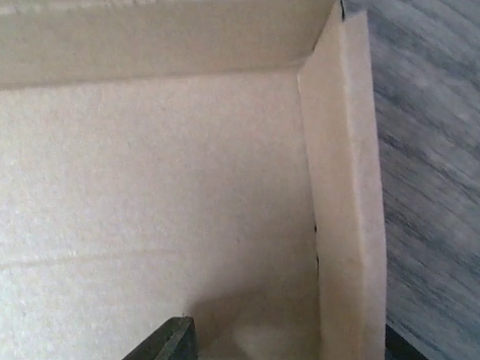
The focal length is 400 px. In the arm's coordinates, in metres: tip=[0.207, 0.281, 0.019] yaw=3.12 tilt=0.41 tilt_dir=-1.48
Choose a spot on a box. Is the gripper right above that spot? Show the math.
Box: at (162, 143)
Going straight down, the gripper lands at: (275, 336)
Offset right in the picture ≈ -0.027 m
Offset up in the picture ≈ 0.047 m
Picture right, in the arm's axes = (cos(yaw), sin(yaw)) = (cos(3.12), sin(3.12)) = (-1.000, 0.022)
Picture up, in the arm's axes = (-sin(yaw), cos(yaw)) = (-0.022, -1.000)
Move = offset right × picture right + offset up × picture up = -0.027 × (-1.000, 0.022) + 0.047 × (-0.022, -1.000) = (0.026, -0.048) m
Goal = tip + move = (0.207, 0.281) + (0.026, -0.048) = (0.233, 0.233) m
Length of the move = √(0.026² + (-0.048)²) = 0.055 m
Lined up (within 0.02 m)? 0.055 ≥ 0.02, so no
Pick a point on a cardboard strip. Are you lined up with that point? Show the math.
Cardboard strip: at (336, 89)
Going straight down, the gripper lands at: (275, 336)
Offset right in the picture ≈ 0.012 m
Offset up in the picture ≈ 0.054 m
Picture right, in the arm's axes = (cos(yaw), sin(yaw)) = (cos(3.12), sin(3.12)) = (-1.000, 0.022)
Picture up, in the arm's axes = (-sin(yaw), cos(yaw)) = (-0.022, -1.000)
Move = offset right × picture right + offset up × picture up = 0.012 × (-1.000, 0.022) + 0.054 × (-0.022, -1.000) = (-0.013, -0.054) m
Goal = tip + move = (0.207, 0.281) + (-0.013, -0.054) = (0.194, 0.227) m
Length of the move = √((-0.013)² + (-0.054)²) = 0.056 m
Lined up (within 0.02 m)? 0.056 ≥ 0.02, so no
